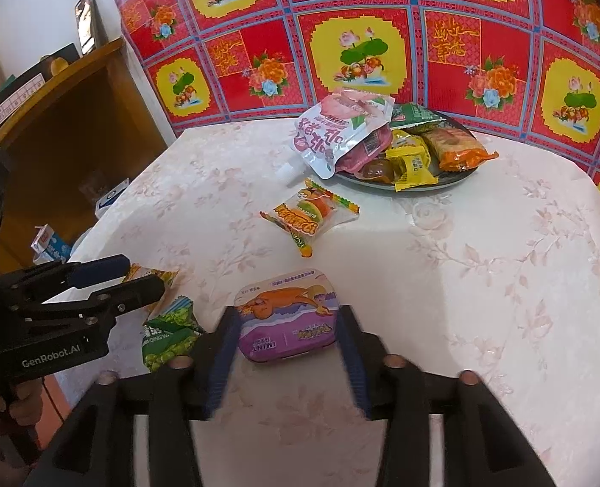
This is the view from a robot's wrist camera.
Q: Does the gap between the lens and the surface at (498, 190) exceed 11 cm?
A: Yes
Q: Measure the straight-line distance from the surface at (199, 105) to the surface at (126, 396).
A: About 44.4 cm apart.
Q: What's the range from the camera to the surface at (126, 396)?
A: Its depth is about 5.6 cm.
